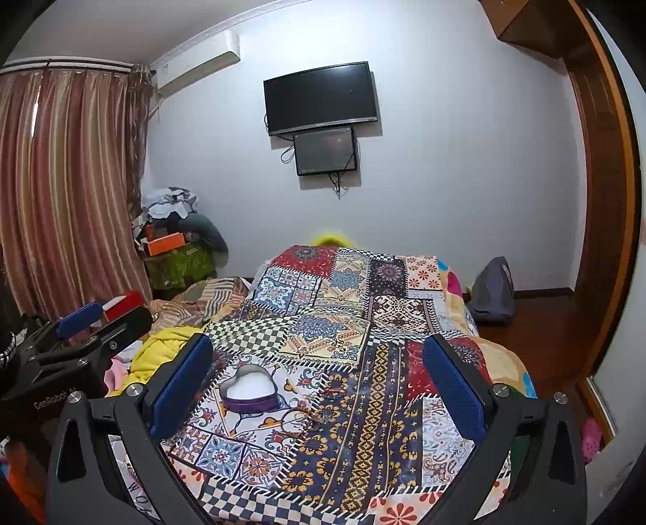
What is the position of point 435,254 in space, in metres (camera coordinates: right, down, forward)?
(0.809, -0.087, 1.544)

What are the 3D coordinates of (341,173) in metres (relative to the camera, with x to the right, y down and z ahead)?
(0.168, -0.608, 1.522)

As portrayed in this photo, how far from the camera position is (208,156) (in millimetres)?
1701

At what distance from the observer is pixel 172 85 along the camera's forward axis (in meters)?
1.48

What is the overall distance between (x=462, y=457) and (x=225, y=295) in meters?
1.21

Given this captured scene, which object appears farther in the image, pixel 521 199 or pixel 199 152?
pixel 199 152

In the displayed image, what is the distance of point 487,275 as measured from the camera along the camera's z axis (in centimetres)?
135.4

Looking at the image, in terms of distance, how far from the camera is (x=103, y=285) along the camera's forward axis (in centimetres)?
137.0

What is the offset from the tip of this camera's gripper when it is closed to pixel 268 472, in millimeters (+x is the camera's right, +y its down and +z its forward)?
(-60, 222, 102)

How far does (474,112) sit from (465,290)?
48.80 inches

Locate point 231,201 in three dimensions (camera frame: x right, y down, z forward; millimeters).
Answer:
(-639, -504, 1783)

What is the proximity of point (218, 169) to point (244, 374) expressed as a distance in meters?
1.73

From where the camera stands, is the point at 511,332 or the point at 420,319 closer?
the point at 420,319

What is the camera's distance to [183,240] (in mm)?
1582

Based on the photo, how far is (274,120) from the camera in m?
1.43

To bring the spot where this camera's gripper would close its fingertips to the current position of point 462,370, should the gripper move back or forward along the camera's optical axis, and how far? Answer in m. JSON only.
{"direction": "back", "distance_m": 0.051}

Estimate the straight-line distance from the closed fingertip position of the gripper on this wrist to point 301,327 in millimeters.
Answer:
429

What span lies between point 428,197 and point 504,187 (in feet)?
1.87

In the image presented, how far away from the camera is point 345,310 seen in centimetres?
73.7

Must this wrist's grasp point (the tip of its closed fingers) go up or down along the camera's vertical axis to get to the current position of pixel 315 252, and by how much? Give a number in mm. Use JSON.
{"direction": "up", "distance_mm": 99}

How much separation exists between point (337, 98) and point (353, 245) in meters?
0.99

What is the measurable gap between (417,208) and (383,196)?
23.5 centimetres

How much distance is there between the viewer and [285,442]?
11.61 inches

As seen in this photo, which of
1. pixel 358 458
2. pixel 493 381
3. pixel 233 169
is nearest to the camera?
pixel 358 458

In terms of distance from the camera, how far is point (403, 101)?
1.24 meters

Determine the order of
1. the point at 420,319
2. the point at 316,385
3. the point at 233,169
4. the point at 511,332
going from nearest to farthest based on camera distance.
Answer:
the point at 316,385 → the point at 420,319 → the point at 511,332 → the point at 233,169

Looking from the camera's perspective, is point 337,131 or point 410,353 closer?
point 410,353
